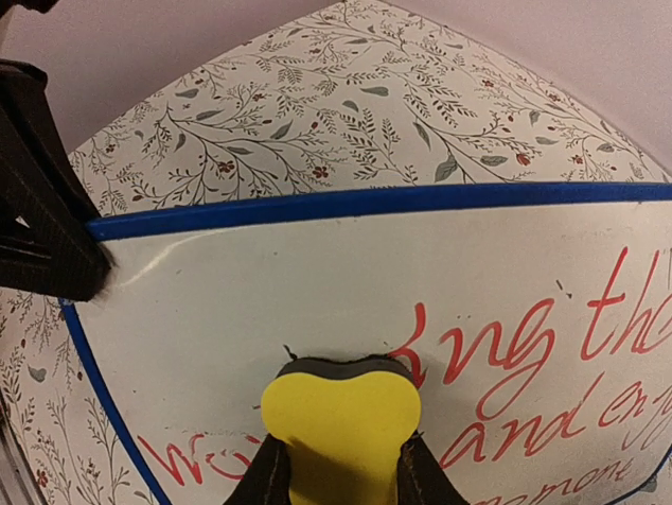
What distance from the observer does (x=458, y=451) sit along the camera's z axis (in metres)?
0.12

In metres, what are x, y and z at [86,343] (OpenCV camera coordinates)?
(-0.079, 0.029, 0.093)

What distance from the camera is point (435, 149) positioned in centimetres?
32.6

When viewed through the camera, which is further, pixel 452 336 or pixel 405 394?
pixel 452 336

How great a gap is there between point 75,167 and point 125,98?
12.2 cm

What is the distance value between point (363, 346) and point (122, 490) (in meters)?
0.23

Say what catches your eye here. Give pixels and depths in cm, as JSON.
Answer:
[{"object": "eraser", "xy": [340, 417], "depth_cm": 7.8}, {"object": "whiteboard", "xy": [263, 284], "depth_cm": 9.0}]

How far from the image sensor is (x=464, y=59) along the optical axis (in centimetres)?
40.7

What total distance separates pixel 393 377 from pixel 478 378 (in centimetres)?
4.2

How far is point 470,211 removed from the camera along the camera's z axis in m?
0.09

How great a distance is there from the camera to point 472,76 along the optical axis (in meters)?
0.39

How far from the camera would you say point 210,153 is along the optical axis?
0.33 metres

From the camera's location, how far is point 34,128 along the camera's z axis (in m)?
0.08

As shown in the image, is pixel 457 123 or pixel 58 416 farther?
pixel 457 123

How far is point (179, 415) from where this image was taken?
102mm

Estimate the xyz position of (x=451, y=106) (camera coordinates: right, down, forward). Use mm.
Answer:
(125, -158, 358)

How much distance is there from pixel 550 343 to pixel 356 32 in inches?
18.98

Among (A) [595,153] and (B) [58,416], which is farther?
(A) [595,153]
